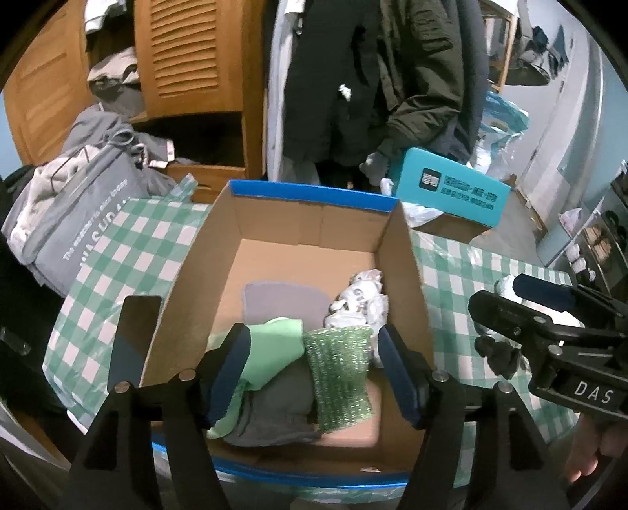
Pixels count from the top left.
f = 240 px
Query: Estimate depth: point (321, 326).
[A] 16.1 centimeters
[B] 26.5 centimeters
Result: B
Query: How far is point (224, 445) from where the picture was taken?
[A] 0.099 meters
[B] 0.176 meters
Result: B
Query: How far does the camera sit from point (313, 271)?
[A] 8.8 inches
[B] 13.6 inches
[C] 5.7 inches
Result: B
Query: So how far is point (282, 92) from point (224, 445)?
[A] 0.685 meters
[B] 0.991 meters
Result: A
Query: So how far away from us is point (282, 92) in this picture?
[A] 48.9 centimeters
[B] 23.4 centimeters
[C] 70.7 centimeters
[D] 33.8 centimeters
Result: A
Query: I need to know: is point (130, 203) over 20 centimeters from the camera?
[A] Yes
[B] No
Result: A
